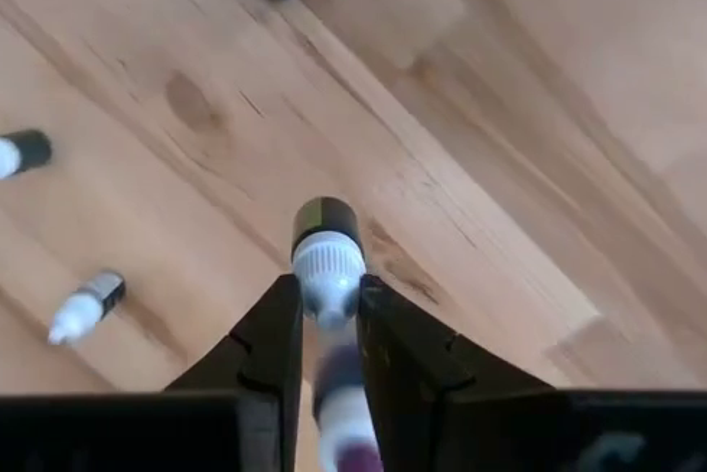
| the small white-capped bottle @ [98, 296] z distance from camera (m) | 0.226 |
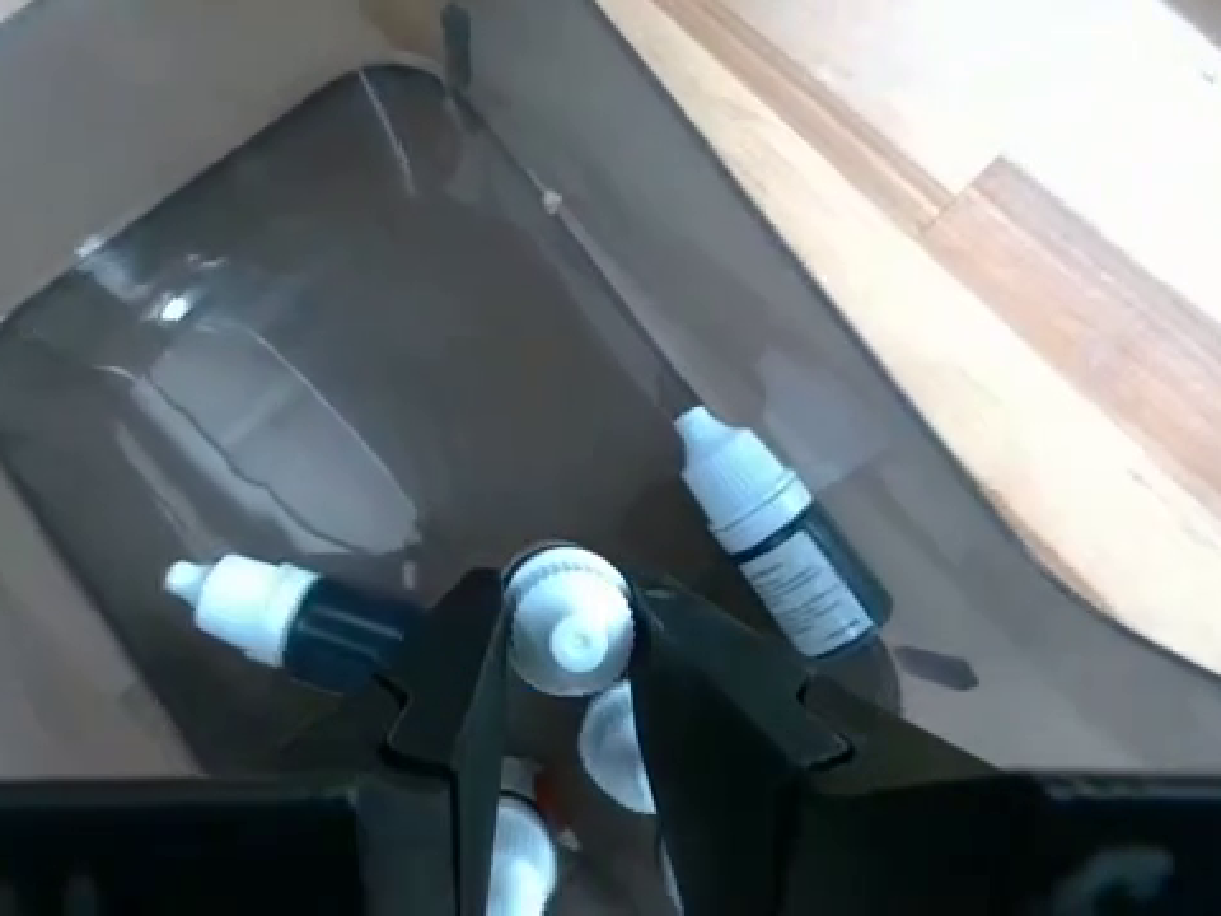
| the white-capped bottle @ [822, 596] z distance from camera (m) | 0.136 |
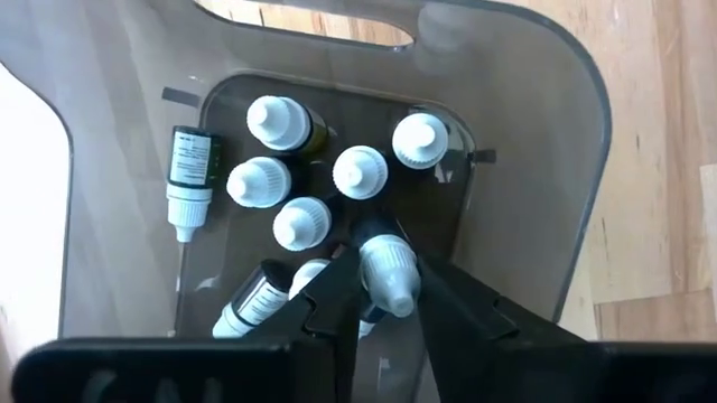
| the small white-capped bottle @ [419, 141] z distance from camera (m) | 0.104 |
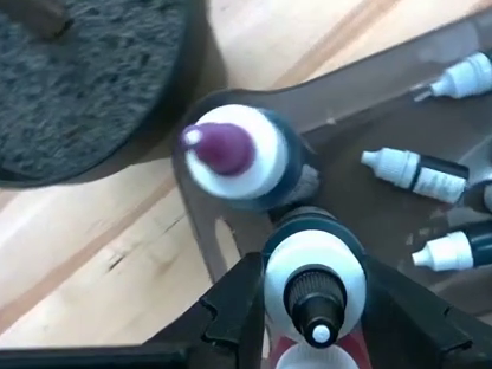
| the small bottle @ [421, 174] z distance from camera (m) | 0.177 |
